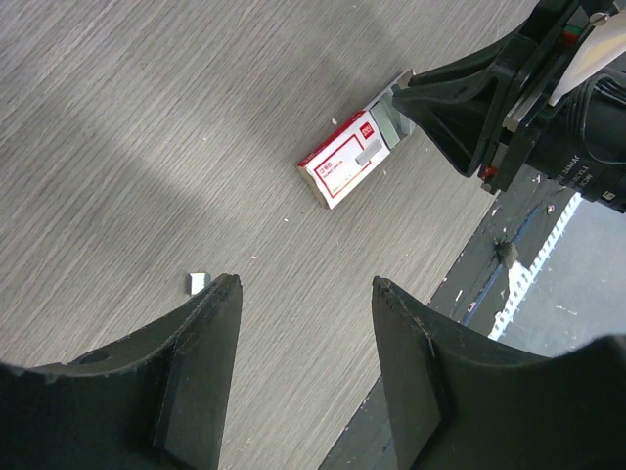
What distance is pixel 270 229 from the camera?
0.272 meters

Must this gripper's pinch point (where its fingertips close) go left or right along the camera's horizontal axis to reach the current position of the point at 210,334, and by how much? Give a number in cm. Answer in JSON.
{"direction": "left", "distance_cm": 2.4}

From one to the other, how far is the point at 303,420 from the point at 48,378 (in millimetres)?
307

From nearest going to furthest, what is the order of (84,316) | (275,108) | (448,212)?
(84,316)
(275,108)
(448,212)

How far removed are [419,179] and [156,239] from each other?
0.218m

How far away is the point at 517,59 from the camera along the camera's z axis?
16.6 centimetres

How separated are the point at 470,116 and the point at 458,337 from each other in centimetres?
17.6

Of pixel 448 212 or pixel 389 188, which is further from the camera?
pixel 448 212

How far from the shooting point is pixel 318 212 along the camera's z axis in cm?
28.9

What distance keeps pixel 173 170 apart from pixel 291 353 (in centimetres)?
16.3

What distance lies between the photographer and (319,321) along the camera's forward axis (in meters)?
0.307

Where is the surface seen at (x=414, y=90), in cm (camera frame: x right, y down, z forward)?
(6.6, -9.7, 25.2)

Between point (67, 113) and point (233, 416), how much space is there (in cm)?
22.7

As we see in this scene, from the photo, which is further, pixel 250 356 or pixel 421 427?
pixel 250 356

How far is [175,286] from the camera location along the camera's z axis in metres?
0.246

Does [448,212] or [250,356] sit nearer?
[250,356]

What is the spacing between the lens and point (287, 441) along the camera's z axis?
0.314m

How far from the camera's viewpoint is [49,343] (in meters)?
0.216

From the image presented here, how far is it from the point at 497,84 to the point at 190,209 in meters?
0.183

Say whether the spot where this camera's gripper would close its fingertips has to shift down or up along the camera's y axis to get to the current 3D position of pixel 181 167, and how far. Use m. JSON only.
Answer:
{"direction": "up", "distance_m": 0.061}

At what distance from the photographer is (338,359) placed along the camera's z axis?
325 millimetres

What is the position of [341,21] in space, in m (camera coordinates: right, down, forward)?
(0.020, -0.153, 0.270)

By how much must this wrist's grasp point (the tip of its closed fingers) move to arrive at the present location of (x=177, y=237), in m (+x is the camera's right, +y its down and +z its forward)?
(-0.082, -0.018, 0.092)

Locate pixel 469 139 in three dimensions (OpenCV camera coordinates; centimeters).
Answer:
(9.7, -6.1, 23.7)

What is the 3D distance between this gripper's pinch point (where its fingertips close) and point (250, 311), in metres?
0.138

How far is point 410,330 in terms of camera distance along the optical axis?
9.3 cm

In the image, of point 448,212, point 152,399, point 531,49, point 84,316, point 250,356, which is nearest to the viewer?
point 152,399
